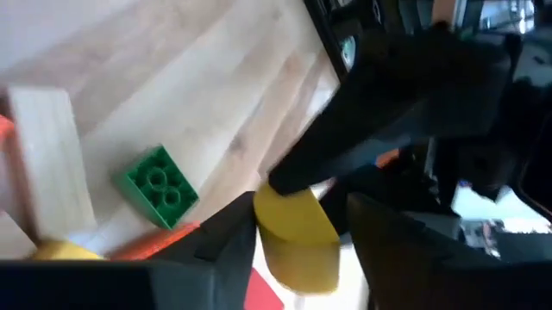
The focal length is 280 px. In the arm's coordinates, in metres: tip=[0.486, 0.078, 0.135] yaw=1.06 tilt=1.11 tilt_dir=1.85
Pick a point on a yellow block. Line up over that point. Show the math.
Yellow block: pixel (299, 238)
Going straight down, the gripper lands at: (131, 222)
Offset right in the picture ≈ -0.022 m, ignoring height (the point only appears right of the landing spot because of the viewpoint)
Offset up in the picture ≈ -0.014 m
Picture right, in the arm's axes = (cos(yaw), sin(yaw)) = (cos(1.06), sin(1.06)) = (0.489, 0.872)
Picture up, in the arm's axes = (-sin(yaw), cos(yaw)) = (-0.872, 0.489)
Move = offset right × picture right + offset up × picture up = -0.022 × (0.489, 0.872) + (-0.014) × (-0.872, 0.489) = (0.001, -0.026) m
Target = tip + move = (0.486, 0.078) + (0.001, -0.026) = (0.487, 0.052) m
Length of the move = √(0.001² + (-0.026)²) = 0.026 m
Already lined up (within 0.02 m)? 0.026 ≥ 0.02, so no
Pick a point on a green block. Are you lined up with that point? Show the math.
Green block: pixel (152, 183)
Going straight down, the gripper lands at: (131, 222)
Offset right in the picture ≈ 0.000 m
Offset up in the picture ≈ 0.024 m
Picture right, in the arm's axes = (cos(yaw), sin(yaw)) = (cos(1.06), sin(1.06)) = (0.489, 0.872)
Picture up, in the arm's axes = (-sin(yaw), cos(yaw)) = (-0.872, 0.489)
Move = offset right × picture right + offset up × picture up = 0.000 × (0.489, 0.872) + 0.024 × (-0.872, 0.489) = (-0.021, 0.012) m
Target = tip + move = (0.486, 0.078) + (-0.021, 0.012) = (0.465, 0.090) m
Length of the move = √((-0.021)² + 0.012²) = 0.024 m
Lined up (within 0.02 m)? 0.024 ≥ 0.02, so no
